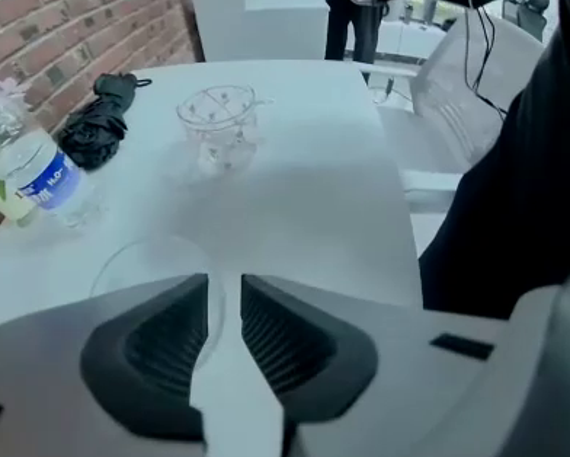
The z-distance from the camera to point x=377, y=210 is 25 centimetres.
Measured from the camera, point x=61, y=159 is 14 centimetres away.
Looking at point x=50, y=239 and point x=182, y=290, what sits nearer the lens is point x=182, y=290.
The straight-line distance between point x=149, y=140 and point x=377, y=210 is 34 centimetres.
The 3D distance between point x=50, y=239 and point x=61, y=159 comes to 15 centimetres.
The z-distance from the camera to point x=303, y=136 is 30 centimetres.
Relative to the camera, point x=128, y=66 sits at a depth of 43 centimetres.
